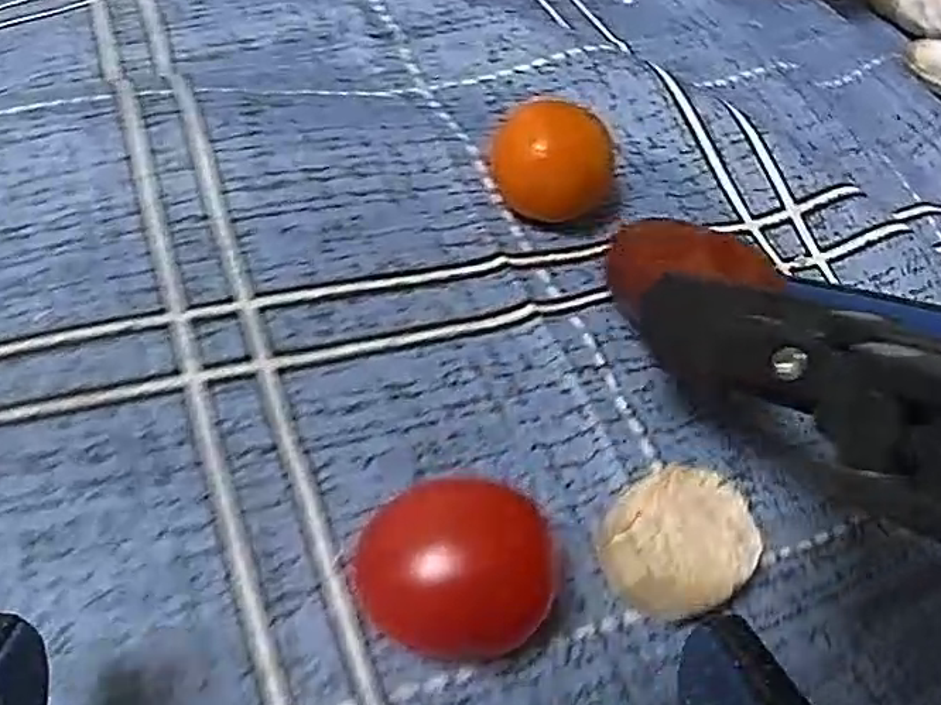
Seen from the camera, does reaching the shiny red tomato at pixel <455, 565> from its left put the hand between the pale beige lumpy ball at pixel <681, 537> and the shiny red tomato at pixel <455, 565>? no
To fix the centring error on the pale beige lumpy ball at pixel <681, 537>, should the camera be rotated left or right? right
